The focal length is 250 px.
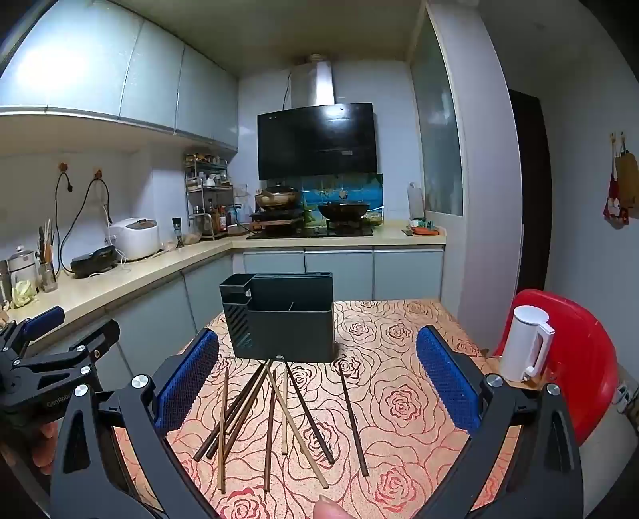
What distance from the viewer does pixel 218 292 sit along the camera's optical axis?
124.3cm

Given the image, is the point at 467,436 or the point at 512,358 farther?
the point at 512,358

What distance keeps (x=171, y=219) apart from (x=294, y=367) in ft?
4.321

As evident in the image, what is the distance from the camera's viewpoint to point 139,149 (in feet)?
3.615

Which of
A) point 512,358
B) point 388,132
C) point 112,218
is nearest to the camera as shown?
point 512,358

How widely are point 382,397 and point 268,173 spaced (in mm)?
1642

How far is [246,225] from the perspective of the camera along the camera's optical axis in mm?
1699

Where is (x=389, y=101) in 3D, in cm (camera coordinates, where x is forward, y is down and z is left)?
(148.4, -118.5, -53.3)

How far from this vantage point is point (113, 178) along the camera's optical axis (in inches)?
41.27

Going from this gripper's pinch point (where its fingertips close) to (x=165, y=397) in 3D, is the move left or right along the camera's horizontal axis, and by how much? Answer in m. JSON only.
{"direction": "left", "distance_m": 0.053}

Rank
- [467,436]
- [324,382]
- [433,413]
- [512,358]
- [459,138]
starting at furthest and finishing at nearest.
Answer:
[459,138], [512,358], [324,382], [433,413], [467,436]

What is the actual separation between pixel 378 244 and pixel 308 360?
0.884 m

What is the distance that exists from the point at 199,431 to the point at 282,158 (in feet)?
5.490

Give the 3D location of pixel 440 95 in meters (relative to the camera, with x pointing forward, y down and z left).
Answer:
(0.932, -0.857, -0.634)

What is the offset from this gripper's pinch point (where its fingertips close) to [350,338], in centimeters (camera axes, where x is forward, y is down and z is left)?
(39.8, 13.5, -7.4)

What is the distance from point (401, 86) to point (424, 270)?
1391 millimetres

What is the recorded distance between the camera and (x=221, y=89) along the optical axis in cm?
140.5

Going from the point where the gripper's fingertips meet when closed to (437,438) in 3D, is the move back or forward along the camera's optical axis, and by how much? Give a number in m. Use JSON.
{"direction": "forward", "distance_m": 0.110}

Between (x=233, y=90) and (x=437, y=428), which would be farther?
(x=233, y=90)

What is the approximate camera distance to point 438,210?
4.268 ft

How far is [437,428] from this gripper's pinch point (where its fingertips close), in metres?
0.288

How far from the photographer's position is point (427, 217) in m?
1.483

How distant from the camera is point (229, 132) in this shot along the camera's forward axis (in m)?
1.618

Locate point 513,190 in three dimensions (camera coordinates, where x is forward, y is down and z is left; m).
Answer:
(0.774, -0.306, -0.847)

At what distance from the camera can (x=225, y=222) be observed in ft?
5.396

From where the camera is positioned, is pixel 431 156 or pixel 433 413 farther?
pixel 431 156

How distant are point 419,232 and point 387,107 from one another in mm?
1005
